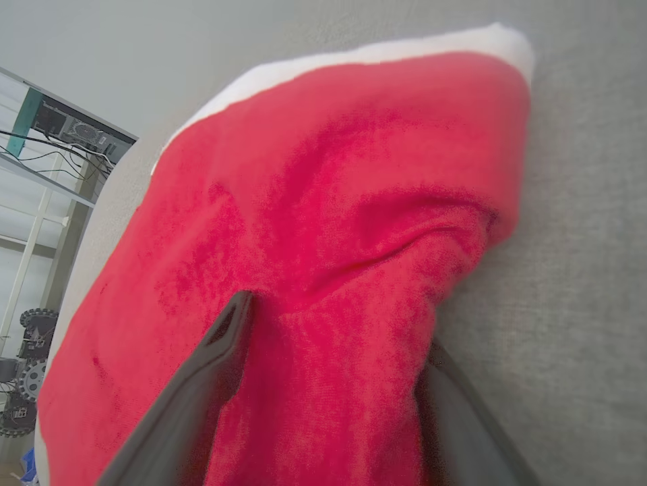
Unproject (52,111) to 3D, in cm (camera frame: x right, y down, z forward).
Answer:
(-91.8, -44.7, 111.3)

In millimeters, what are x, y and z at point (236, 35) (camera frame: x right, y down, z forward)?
(-146, -345, 574)

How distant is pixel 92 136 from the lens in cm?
120.0

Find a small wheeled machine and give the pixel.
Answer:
(19, 378)

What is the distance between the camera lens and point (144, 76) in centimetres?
68.9

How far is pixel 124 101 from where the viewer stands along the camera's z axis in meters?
0.754

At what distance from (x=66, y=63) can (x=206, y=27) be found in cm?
34.4

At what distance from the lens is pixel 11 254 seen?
1.597 m

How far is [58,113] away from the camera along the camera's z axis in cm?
112.0

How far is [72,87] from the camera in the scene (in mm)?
715

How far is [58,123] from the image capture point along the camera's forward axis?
113.1 cm

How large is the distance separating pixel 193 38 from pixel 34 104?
87.3cm

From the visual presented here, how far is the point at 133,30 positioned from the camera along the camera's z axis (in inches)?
23.25
